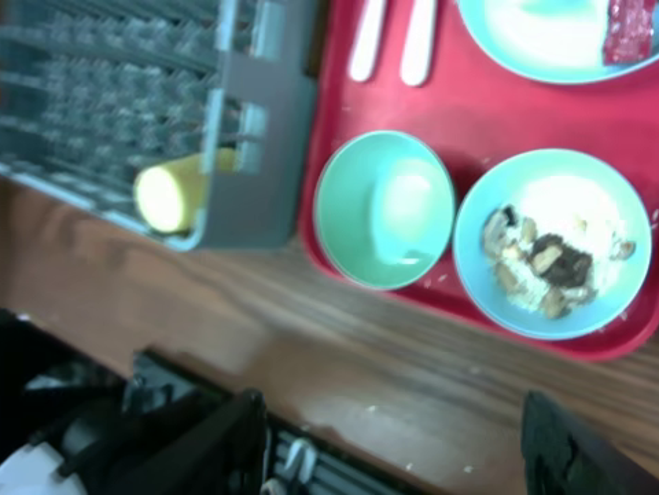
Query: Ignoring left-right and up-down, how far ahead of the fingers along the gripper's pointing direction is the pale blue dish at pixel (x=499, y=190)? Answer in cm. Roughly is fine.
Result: 23
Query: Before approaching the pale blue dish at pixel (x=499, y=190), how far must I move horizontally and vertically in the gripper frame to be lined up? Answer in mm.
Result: right by 73, then down by 23
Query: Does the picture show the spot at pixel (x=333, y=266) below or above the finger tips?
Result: above
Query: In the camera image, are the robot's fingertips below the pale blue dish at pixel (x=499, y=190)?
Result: yes
